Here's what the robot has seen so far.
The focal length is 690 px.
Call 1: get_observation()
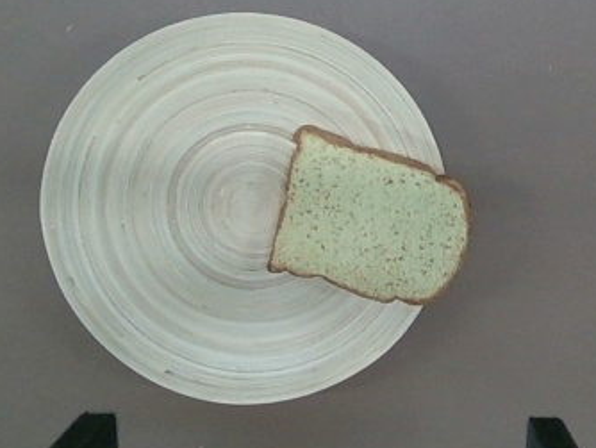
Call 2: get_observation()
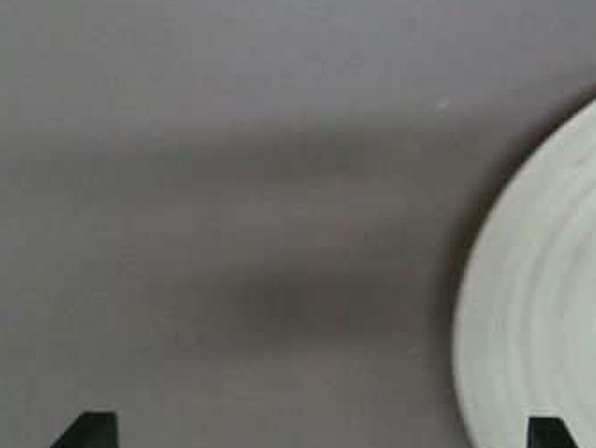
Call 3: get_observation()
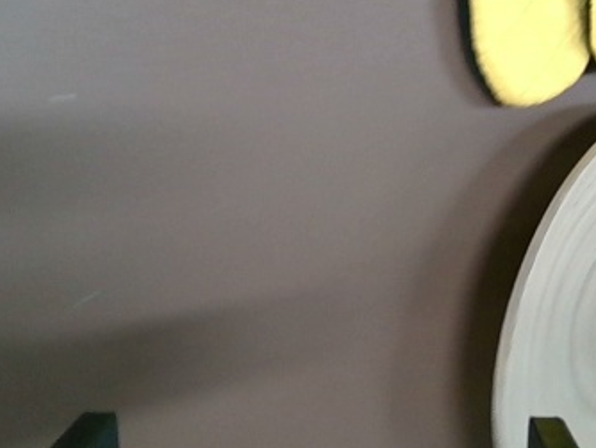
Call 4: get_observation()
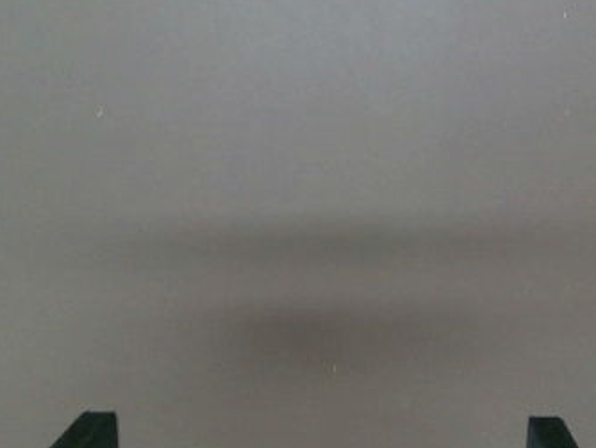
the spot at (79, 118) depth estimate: 55.8 cm
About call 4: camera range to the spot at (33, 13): 54.5 cm
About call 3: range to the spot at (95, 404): 28.7 cm
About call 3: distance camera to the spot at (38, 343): 27.1 cm
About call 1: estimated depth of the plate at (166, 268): 55.9 cm
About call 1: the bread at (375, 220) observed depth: 51.3 cm
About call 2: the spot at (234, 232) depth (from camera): 37.3 cm
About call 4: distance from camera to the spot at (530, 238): 54.5 cm
